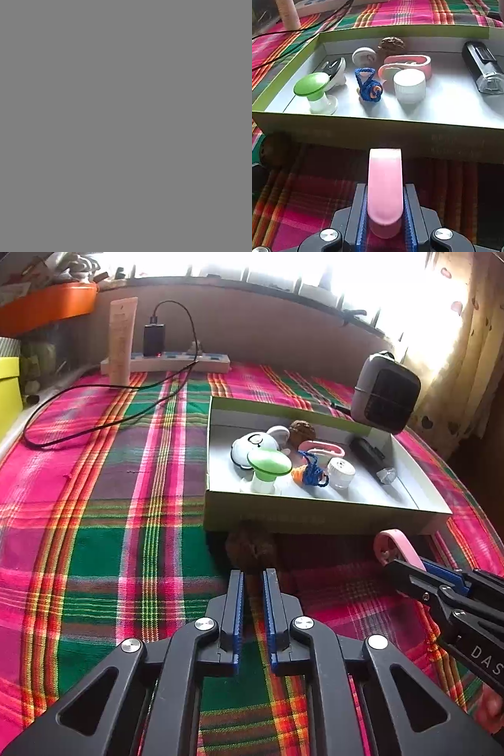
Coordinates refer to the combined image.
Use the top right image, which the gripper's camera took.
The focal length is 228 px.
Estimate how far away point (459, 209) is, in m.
0.127
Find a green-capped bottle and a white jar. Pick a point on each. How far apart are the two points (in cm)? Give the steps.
Green-capped bottle: pixel (315, 92), depth ≈ 17.8 cm
White jar: pixel (410, 85), depth ≈ 18.0 cm
Gap across the image ≈ 7.8 cm
Depth gap = 18.0 - 17.8 = 0.2 cm
Distance = √(gap across the image² + depth gap²) = √(7.8² + 0.2²) = 7.8 cm
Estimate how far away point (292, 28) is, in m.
0.394
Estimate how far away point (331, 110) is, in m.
0.201
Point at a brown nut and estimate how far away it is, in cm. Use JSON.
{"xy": [392, 44], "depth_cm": 21.9}
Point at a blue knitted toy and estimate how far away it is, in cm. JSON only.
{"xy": [367, 87], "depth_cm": 19.1}
